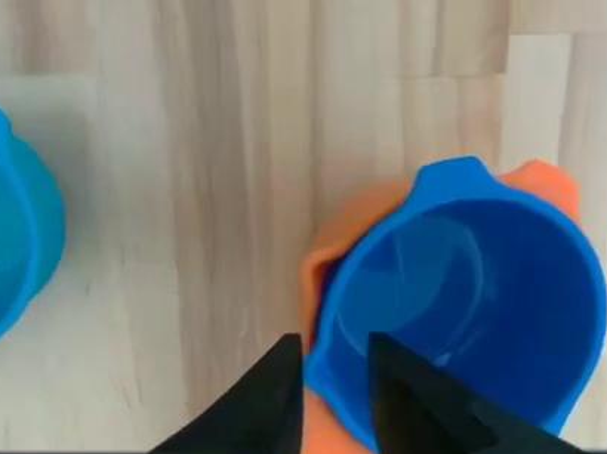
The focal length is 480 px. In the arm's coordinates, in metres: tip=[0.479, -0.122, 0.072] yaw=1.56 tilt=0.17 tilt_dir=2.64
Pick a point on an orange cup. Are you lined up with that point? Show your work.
Orange cup: at (333, 442)
Where the gripper would land: (307, 281)
Error right in the picture ~ 0.000 m
Error up in the picture ~ -0.026 m
Picture right, in the arm's axes = (cos(yaw), sin(yaw)) = (cos(1.56), sin(1.56)) = (0.011, 1.000)
Picture up, in the arm's axes = (-sin(yaw), cos(yaw)) = (-1.000, 0.011)
Move = error right * picture right + error up * picture up = 0.000 * (0.011, 1.000) + (-0.026) * (-1.000, 0.011) = (0.026, 0.000) m
Goal = tip + move = (0.479, -0.122) + (0.026, 0.000) = (0.505, -0.122) m
Distance to move = sqrt(0.026**2 + 0.000**2) = 0.026 m
Lined up (within 0.02 m)? 0.026 >= 0.02, so no
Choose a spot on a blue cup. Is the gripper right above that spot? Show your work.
Blue cup: at (461, 308)
Where the gripper would land: (307, 281)
Error right in the picture ~ 0.043 m
Error up in the picture ~ -0.001 m
Picture right, in the arm's axes = (cos(yaw), sin(yaw)) = (cos(1.56), sin(1.56)) = (0.011, 1.000)
Picture up, in the arm's axes = (-sin(yaw), cos(yaw)) = (-1.000, 0.011)
Move = error right * picture right + error up * picture up = 0.043 * (0.011, 1.000) + (-0.001) * (-1.000, 0.011) = (0.001, 0.043) m
Goal = tip + move = (0.479, -0.122) + (0.001, 0.043) = (0.480, -0.079) m
Distance to move = sqrt(0.001**2 + 0.043**2) = 0.043 m
Lined up (within 0.02 m)? 0.043 >= 0.02, so no
